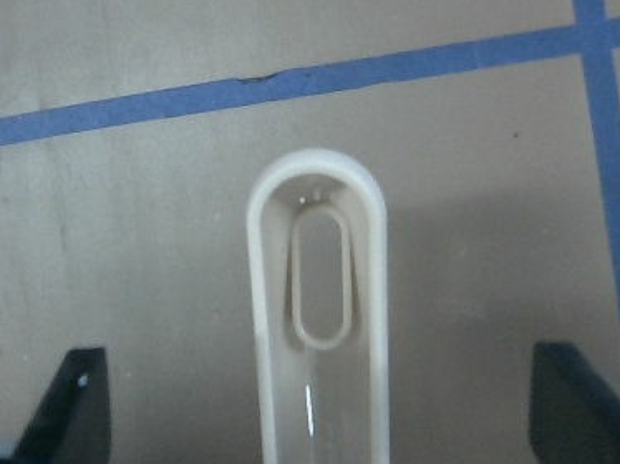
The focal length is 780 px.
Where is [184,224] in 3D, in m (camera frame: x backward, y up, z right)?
(-0.269, 0.003, -0.044)

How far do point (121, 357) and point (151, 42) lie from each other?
0.366 feet

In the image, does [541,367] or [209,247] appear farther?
[209,247]

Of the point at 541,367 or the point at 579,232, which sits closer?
the point at 541,367

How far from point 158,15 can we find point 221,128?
4.6 centimetres

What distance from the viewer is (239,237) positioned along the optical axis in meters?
0.268

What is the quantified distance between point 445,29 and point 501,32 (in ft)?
0.060

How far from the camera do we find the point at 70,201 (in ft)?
0.895

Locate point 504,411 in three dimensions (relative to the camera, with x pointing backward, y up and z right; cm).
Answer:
(-26.3, -5.9, 6.3)

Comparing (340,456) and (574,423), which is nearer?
(574,423)

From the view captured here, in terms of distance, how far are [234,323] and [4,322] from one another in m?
0.085

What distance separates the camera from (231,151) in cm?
26.7

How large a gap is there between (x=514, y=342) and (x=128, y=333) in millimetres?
131

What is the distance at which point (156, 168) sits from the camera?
26.9 centimetres

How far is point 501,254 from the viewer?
260 mm

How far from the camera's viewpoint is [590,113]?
0.837 feet

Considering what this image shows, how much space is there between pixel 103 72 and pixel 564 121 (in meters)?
0.158

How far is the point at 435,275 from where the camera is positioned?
0.861 ft

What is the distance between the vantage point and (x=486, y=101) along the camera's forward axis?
25.8 cm

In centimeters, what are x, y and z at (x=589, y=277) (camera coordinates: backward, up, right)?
(-25.8, -1.4, 9.0)

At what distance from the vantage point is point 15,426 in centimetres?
27.9
